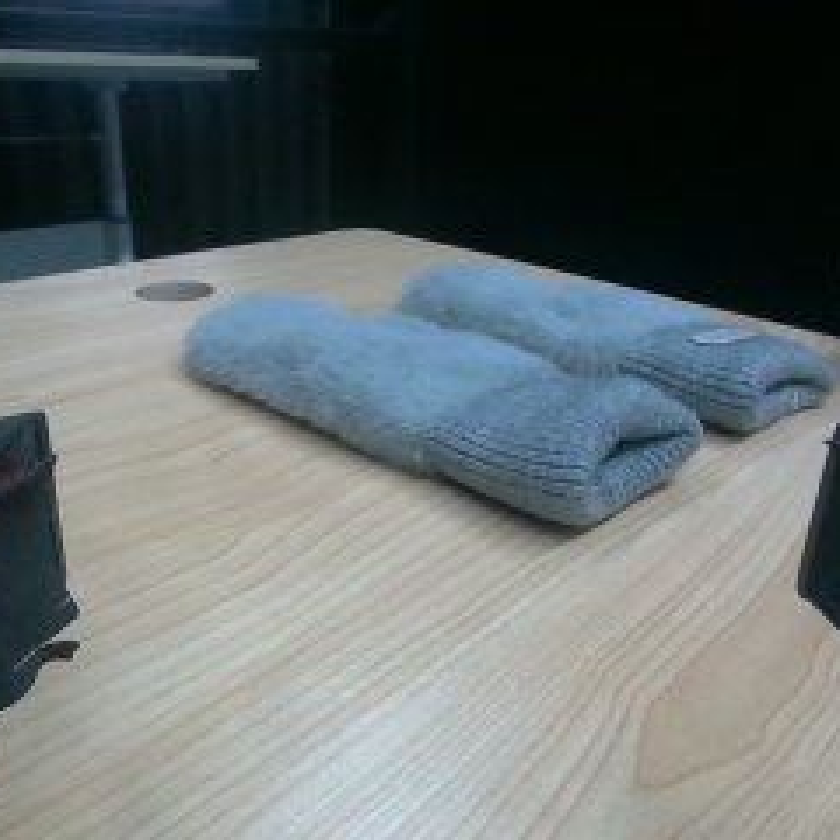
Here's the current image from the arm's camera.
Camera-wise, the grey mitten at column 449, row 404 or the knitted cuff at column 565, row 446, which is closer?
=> knitted cuff
